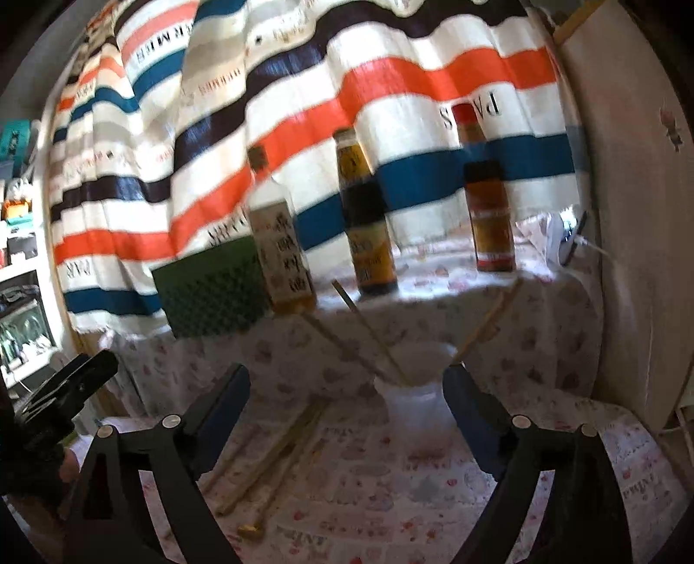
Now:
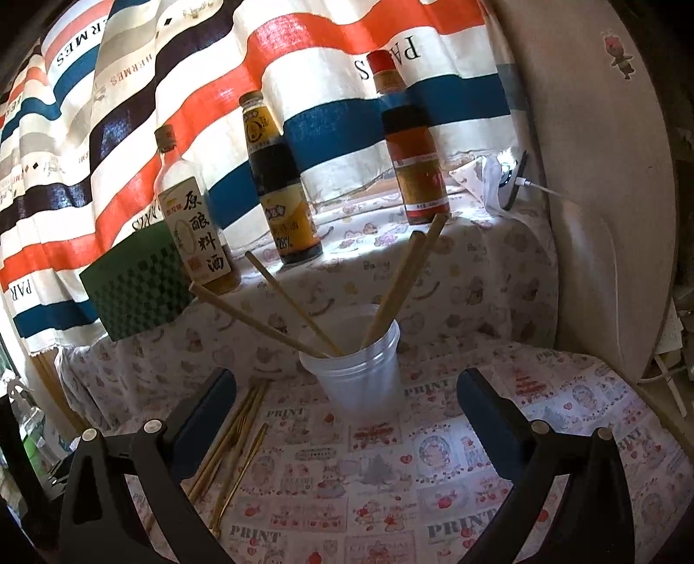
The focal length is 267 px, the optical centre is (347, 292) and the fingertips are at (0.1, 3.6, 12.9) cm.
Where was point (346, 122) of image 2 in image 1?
[433, 170]
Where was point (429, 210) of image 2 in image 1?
[498, 261]
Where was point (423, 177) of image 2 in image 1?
[496, 230]
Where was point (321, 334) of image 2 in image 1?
[393, 363]
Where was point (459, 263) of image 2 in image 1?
[519, 312]
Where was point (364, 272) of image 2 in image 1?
[437, 311]
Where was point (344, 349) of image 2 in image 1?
[412, 379]
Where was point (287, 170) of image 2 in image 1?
[376, 209]
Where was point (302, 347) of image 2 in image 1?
[380, 373]
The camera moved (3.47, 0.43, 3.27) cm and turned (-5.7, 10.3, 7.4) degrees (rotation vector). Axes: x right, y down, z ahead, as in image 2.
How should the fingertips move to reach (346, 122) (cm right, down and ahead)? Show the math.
In image 1: (433, 170)
Lens distortion: too large to triangulate
Estimated depth ≈ 25.0 cm
Right of the camera ≈ 0.0 cm
Down from the camera ≈ -18.6 cm
Offset = (right, down, depth) - fingertips = (0.0, -18.6, 25.0) - (0.1, 3.6, 12.9) = (-0.1, -22.2, 12.1) cm
Would closing now pinch that exact spot? no
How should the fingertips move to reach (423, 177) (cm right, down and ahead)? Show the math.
In image 1: (496, 230)
Lens distortion: large, but it has little effect on this depth
Without the rotation = (496, 230) rotated by (5.7, -10.3, -7.4) degrees = (432, 192)
Disparity in y = 192 - 177 = 15 px
Pixels from centre = 192 - 292 = -100 px
Depth = (focal length · move down - pixels from centre · move ahead) / disparity = (267 · 0.43 - (-100) · 3.27) / 15 = (114.81 - (-327)) / 15 = 441.81 / 15 = 29.5 cm
Right of the camera ≈ 9.3 cm
Down from the camera ≈ -14.1 cm
Offset = (right, down, depth) - fingertips = (9.3, -14.1, 29.5) - (0.1, 3.6, 12.9) = (9.2, -17.7, 16.6) cm
Would closing now pinch that exact spot? no
